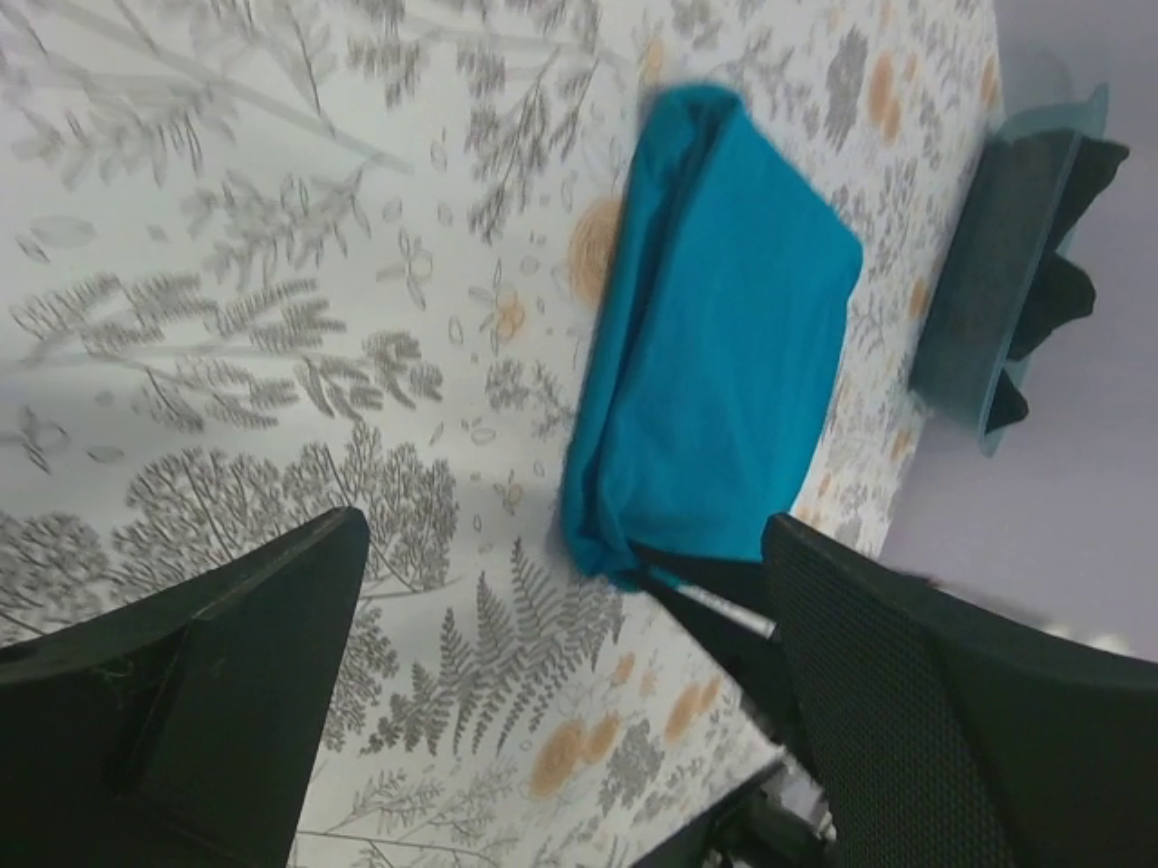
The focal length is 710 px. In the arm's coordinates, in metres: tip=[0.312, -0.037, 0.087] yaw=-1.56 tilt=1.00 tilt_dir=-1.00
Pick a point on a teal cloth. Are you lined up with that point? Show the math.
Teal cloth: pixel (737, 266)
Going straight down, the gripper lands at: (341, 438)
Gap right in the image ≈ 0.181 m
Gap up in the image ≈ 0.023 m
Image right, in the arm's axes = (cos(yaw), sin(yaw)) = (cos(-1.56), sin(-1.56)) = (0.011, -1.000)
Image up, in the arm's axes = (-sin(yaw), cos(yaw)) = (1.000, 0.011)
Move = gap right × image right + gap up × image up = 0.181 × (0.011, -1.000) + 0.023 × (1.000, 0.011) = (0.025, -0.181) m
Goal = tip + move = (0.312, -0.037) + (0.025, -0.181) = (0.337, -0.218) m
Distance to move = √(0.025² + (-0.181)²) = 0.183 m
Lined up (within 0.02 m)? 0.183 ≥ 0.02, so no
